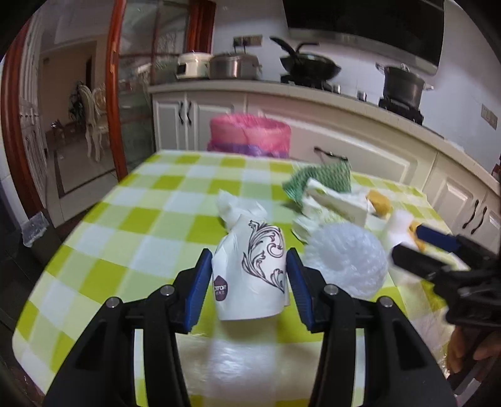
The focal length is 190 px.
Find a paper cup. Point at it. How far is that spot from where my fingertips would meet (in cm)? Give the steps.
Where the fingertips would meet: at (249, 256), depth ≈ 13.1 cm
Paper cup: at (250, 269), depth ≈ 9.6 cm
Ahead = object depth - fingertip depth = 9.6 - 13.1 = -3.5 cm
Right of the fingertips ≈ 0.1 cm
Down from the fingertips ≈ -0.2 cm
Straight-line distance = √(ahead² + right² + down²) = √((-3.5)² + 0.1² + (-0.2)²) = 3.5 cm
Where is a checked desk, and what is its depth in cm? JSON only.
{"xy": [125, 219], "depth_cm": 25.1}
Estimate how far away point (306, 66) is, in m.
0.64
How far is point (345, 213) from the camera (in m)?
0.22
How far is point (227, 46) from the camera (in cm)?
111.7
